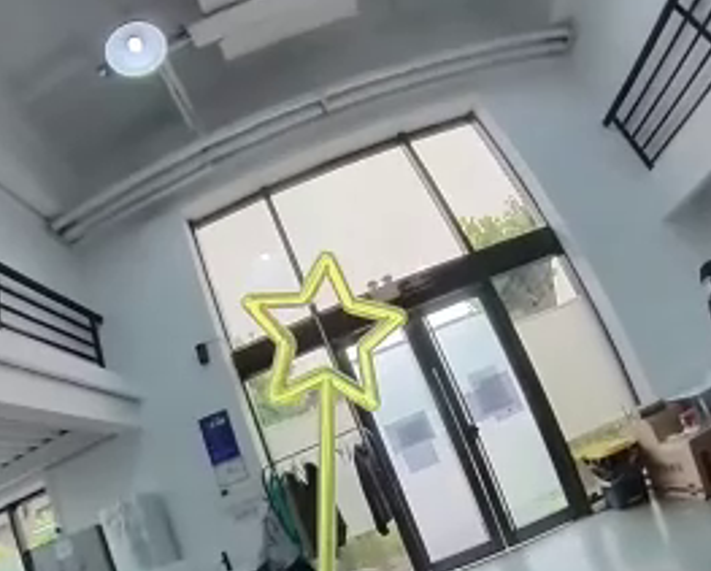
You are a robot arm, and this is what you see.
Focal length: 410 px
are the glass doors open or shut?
the glass doors look shut.
i need the depth for the star at x=325, y=339
3.75 metres.
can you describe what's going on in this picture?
it's a tilted view of a tall indoor space with pale walls, black railings and a big dark-framed glass entrance. a yellow star-shaped outline on a long handle is held up in front of the camera. there's a round lamp hanging from the ceiling and some boxes and other stuff by the wall on the right.
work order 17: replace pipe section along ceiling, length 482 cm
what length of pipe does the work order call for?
the work order calls for 482 cm of pipe.
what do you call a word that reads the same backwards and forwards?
a palindrome
